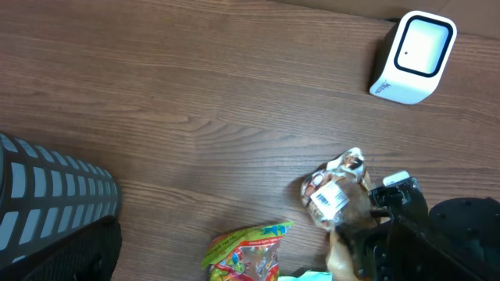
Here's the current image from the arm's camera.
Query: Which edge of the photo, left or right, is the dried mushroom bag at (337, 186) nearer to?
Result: right
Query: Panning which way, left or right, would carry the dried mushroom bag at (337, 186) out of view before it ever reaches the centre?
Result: left
